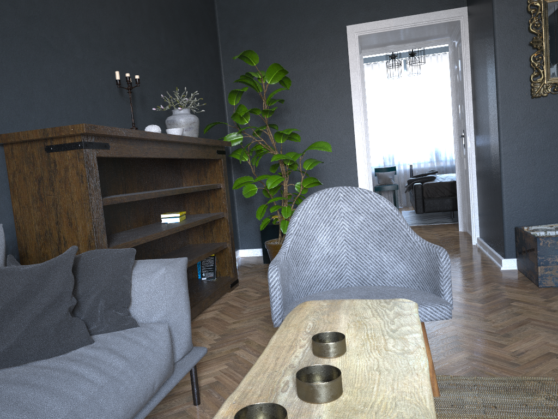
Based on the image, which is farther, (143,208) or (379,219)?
(143,208)

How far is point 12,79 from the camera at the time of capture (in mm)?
2283

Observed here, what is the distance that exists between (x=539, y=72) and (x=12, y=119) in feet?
11.2

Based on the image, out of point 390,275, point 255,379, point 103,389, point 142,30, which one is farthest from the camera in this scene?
point 142,30

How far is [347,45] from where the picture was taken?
4875mm

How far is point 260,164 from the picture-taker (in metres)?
5.22

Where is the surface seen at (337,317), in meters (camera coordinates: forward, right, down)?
(1.12, 0.14, 0.23)

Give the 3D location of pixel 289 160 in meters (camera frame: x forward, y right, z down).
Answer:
(4.04, 0.09, -0.47)

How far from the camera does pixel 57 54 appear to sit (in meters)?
2.60

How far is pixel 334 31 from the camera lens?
16.0 ft

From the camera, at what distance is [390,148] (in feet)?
30.4

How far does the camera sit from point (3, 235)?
176 cm

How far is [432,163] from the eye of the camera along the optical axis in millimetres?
9099

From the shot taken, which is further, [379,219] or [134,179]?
[134,179]

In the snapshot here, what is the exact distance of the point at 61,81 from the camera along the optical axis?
2625mm

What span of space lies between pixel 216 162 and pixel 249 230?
5.22 feet

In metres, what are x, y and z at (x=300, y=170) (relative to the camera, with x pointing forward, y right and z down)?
(3.99, 0.18, -0.39)

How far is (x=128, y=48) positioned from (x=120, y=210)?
1164mm

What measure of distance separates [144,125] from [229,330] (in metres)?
1.63

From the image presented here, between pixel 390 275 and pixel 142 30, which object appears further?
pixel 142 30

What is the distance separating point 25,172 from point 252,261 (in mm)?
3067

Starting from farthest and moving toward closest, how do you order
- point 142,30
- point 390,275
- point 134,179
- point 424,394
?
point 142,30 > point 134,179 > point 390,275 > point 424,394

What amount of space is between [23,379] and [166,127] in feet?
8.09
